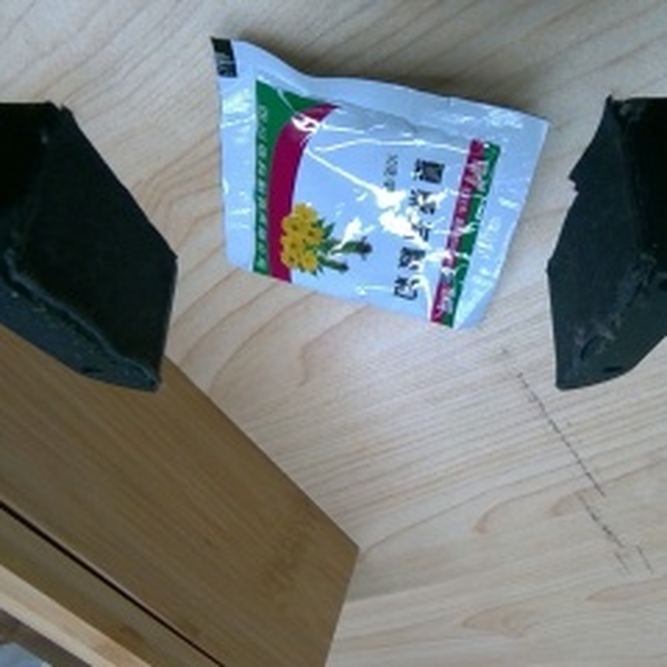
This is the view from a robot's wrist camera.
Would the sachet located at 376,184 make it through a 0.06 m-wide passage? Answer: no
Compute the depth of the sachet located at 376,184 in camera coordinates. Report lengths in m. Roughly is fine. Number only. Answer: 0.16
